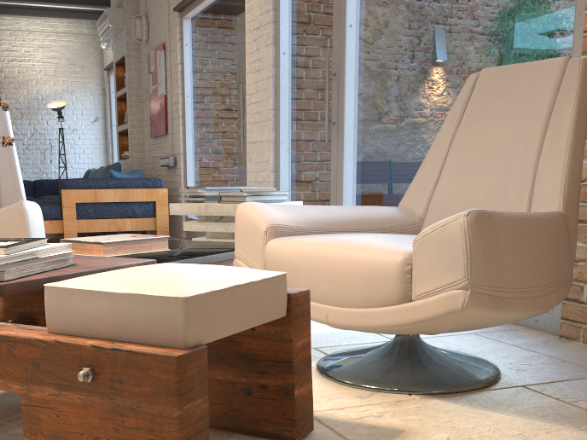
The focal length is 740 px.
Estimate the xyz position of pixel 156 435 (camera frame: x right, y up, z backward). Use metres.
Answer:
(-0.25, -0.39, -1.30)

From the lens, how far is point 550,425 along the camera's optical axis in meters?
1.84

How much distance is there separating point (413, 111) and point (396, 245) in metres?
2.12

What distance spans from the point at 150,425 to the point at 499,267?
0.96 meters

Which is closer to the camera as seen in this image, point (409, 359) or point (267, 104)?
point (409, 359)

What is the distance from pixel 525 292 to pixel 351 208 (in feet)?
3.03

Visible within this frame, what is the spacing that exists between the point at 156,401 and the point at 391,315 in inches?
33.2

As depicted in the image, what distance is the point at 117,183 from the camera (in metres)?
7.53

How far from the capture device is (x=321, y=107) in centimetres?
504

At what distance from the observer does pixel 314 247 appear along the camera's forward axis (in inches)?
86.6

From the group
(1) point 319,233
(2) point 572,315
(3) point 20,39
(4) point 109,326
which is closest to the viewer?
(4) point 109,326

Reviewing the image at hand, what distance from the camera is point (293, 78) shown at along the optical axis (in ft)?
17.9

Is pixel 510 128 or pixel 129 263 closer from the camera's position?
pixel 129 263

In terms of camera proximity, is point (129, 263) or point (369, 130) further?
point (369, 130)

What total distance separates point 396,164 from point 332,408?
240 cm

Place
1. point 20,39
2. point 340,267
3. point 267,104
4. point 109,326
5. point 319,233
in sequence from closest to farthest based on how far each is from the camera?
point 109,326, point 340,267, point 319,233, point 267,104, point 20,39

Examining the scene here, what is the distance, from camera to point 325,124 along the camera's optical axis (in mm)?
4696

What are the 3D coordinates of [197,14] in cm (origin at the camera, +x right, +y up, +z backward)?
(-94, 196, -755)

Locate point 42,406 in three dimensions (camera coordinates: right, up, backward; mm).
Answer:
(-501, -368, -1424)

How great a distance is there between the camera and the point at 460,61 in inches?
144

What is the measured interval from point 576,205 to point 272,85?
3.50m

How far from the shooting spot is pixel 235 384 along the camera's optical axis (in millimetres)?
1748

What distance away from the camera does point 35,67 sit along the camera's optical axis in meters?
11.6
